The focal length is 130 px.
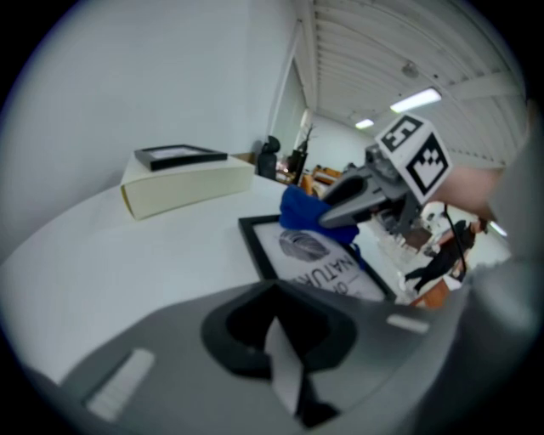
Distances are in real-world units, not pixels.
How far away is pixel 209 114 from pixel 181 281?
0.730 metres

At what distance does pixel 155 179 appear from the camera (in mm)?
137

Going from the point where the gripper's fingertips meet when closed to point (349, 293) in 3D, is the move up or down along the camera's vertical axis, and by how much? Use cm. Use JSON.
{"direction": "down", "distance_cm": 4.3}

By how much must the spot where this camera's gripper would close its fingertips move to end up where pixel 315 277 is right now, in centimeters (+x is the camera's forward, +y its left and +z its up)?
(2.3, -4.1, -1.5)

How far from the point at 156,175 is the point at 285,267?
8.25 inches

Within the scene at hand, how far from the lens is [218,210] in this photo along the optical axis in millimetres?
207

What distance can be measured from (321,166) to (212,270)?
14.983 feet

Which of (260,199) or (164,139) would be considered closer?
(260,199)

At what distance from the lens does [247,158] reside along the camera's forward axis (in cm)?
106.8

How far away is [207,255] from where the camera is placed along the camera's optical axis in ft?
0.440

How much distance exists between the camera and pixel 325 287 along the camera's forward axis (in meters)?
0.131

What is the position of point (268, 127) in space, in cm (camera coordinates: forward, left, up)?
(120.0, 4.5, 95.6)

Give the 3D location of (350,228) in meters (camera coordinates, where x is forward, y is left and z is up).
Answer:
(0.180, -0.121, -0.019)

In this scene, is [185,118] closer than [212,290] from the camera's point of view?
No

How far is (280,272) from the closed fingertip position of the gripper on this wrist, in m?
0.022

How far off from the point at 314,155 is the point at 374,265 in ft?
14.715

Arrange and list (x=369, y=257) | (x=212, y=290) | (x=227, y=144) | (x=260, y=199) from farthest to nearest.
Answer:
(x=227, y=144)
(x=260, y=199)
(x=369, y=257)
(x=212, y=290)

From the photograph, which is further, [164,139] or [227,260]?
[164,139]

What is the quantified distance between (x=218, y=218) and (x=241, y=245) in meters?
0.064

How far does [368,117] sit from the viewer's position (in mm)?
2548

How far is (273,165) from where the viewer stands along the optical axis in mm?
1315

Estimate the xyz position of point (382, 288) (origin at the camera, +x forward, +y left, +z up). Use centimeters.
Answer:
(12.5, -14.6, -9.5)

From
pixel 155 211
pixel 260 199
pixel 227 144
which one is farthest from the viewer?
pixel 227 144

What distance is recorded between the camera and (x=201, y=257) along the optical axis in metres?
0.129

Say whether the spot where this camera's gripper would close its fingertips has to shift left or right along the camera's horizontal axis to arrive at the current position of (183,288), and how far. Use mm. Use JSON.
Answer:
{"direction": "left", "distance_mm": 92}

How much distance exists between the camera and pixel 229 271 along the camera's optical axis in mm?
125

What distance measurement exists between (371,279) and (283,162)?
10.046 feet
